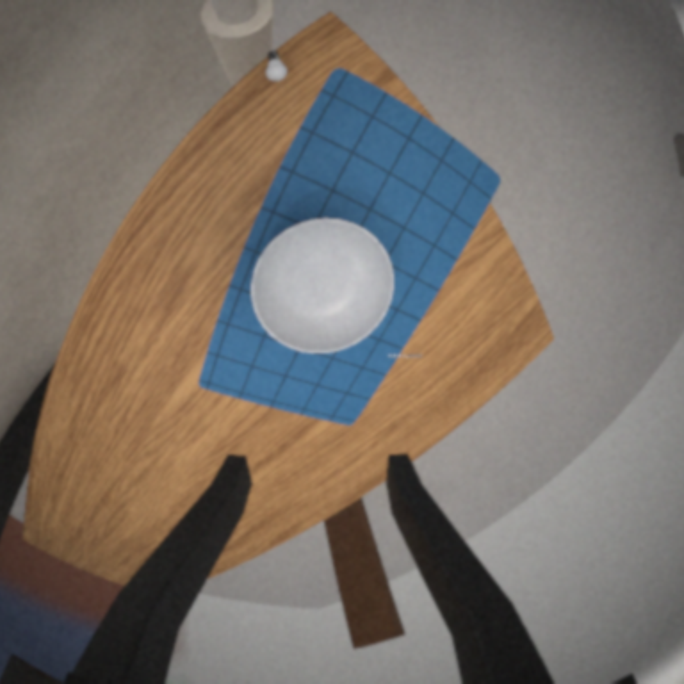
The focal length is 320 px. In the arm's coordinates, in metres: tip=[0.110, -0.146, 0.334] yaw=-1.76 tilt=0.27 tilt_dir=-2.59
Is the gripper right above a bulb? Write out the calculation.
Bulb: at (275, 66)
Spot straight below the gripper: (282, 261)
Gap right in the picture ≈ 0.000 m
Gap up in the picture ≈ 0.258 m
Picture right, in the arm's axes = (cos(yaw), sin(yaw)) = (cos(-1.76), sin(-1.76)) = (-0.188, -0.982)
Picture up, in the arm's axes = (-sin(yaw), cos(yaw)) = (0.982, -0.188)
Move = gap right × picture right + gap up × picture up = 0.000 × (-0.188, -0.982) + 0.258 × (0.982, -0.188) = (0.253, -0.049) m
Goal = tip + move = (0.110, -0.146) + (0.253, -0.049) = (0.363, -0.195) m
Length of the move = √(0.253² + (-0.049)²) = 0.258 m
Lined up (within 0.02 m)? 0.258 ≥ 0.02, so no
